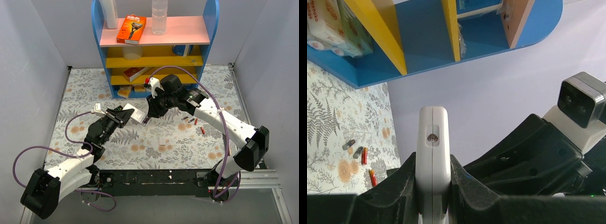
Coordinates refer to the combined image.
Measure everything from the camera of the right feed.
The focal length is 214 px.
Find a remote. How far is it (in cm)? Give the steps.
Position in the image: (432, 163)
Endpoints: (415, 176), (450, 176)
Apparent span = 450 - 415 = 35 px
Physical span: about 1.6 cm
Distance from the camera = focal length * physical span / apparent span = 214 * 1.6 / 35 = 9.8 cm
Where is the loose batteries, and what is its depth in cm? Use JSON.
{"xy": [363, 156], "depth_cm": 50.4}
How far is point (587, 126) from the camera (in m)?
0.203
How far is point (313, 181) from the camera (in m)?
0.333
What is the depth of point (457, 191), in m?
0.082
